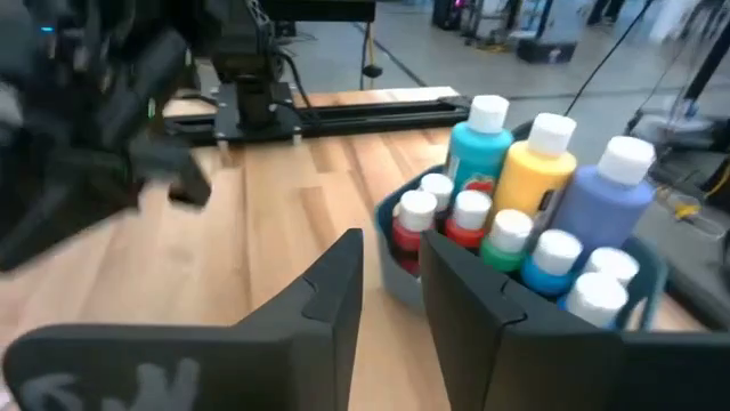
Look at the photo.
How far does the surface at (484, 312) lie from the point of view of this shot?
~0.064 meters
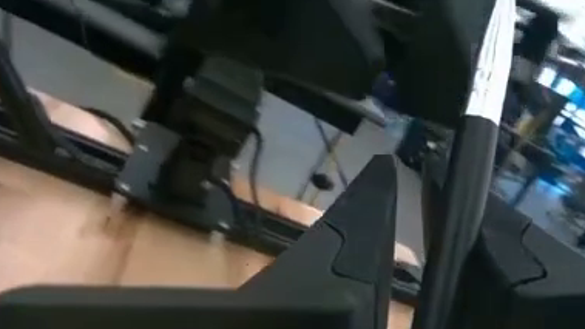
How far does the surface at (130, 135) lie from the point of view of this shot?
~0.683 meters
